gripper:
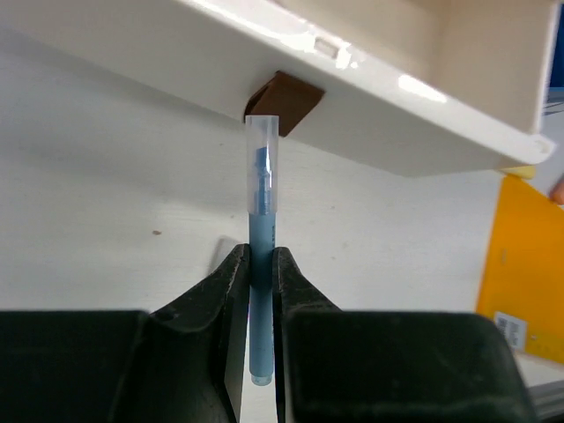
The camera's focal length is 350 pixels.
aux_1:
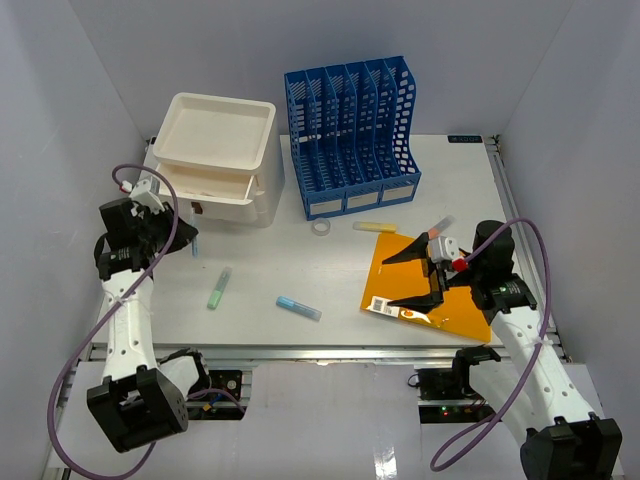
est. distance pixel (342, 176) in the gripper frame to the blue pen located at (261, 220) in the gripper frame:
27.4 cm
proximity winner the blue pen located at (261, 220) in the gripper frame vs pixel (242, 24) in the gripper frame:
Pixel (242, 24) in the gripper frame
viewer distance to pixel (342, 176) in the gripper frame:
39.4 cm
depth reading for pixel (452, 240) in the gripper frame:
46.7 cm
